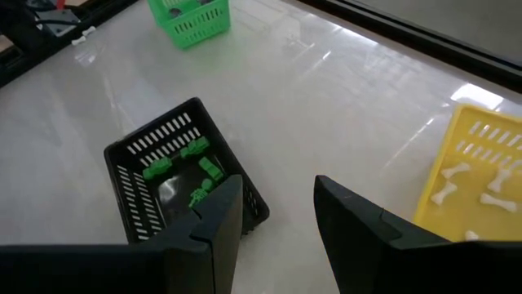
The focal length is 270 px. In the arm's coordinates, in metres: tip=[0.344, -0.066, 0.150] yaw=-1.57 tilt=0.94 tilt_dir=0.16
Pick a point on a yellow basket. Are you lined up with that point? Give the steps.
Yellow basket: pixel (483, 142)
Where the gripper would land if lowered vertically: (309, 255)
Error right in the picture ≈ 0.161 m
Error up in the picture ≈ 0.082 m
Picture right, in the arm's axes = (cos(yaw), sin(yaw)) = (cos(-1.57), sin(-1.57)) = (0.001, -1.000)
Picture up, in the arm's axes = (-sin(yaw), cos(yaw)) = (1.000, 0.001)
Move = error right × picture right + error up × picture up = 0.161 × (0.001, -1.000) + 0.082 × (1.000, 0.001) = (0.082, -0.161) m
New position = tip + move = (0.344, -0.066) + (0.082, -0.161) = (0.426, -0.227) m
Distance to move = √(0.082² + (-0.161)²) = 0.181 m
Lined up (within 0.02 m)? 0.181 ≥ 0.02, so no
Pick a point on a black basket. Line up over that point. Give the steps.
Black basket: pixel (148, 211)
Where the gripper would land if lowered vertically: (309, 255)
Error right in the picture ≈ -0.151 m
Error up in the picture ≈ 0.041 m
Picture right, in the arm's axes = (cos(yaw), sin(yaw)) = (cos(-1.57), sin(-1.57)) = (0.001, -1.000)
Picture up, in the arm's axes = (-sin(yaw), cos(yaw)) = (1.000, 0.001)
Move = error right × picture right + error up × picture up = -0.151 × (0.001, -1.000) + 0.041 × (1.000, 0.001) = (0.041, 0.151) m
New position = tip + move = (0.344, -0.066) + (0.041, 0.151) = (0.385, 0.085) m
Distance to move = √(0.041² + 0.151²) = 0.156 m
Lined up to begin with (within 0.02 m)? 0.156 ≥ 0.02, so no
